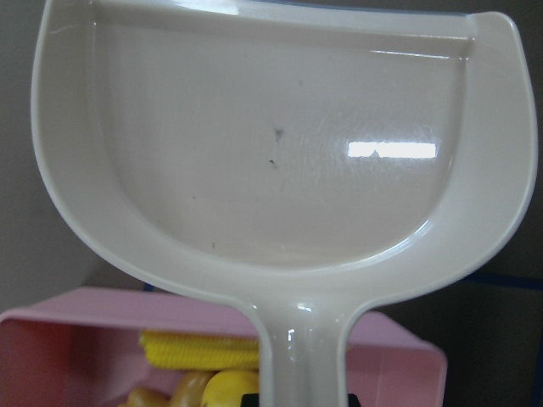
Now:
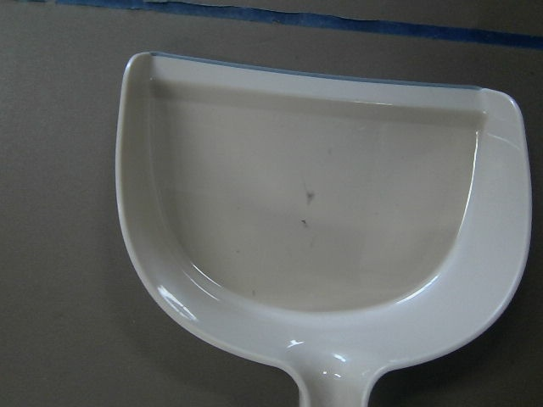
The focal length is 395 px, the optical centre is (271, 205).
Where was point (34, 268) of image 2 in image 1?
out of view
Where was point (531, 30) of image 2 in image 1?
out of view
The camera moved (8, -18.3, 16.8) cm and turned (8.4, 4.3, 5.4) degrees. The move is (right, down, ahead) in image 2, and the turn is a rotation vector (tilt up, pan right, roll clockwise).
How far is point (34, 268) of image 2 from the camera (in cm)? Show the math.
Match in image 1: out of view, so can't triangulate
Depth by eye ≈ 22.6 cm
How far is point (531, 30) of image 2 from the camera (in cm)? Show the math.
Match in image 1: out of view, so can't triangulate
Depth by eye ≈ 27.8 cm
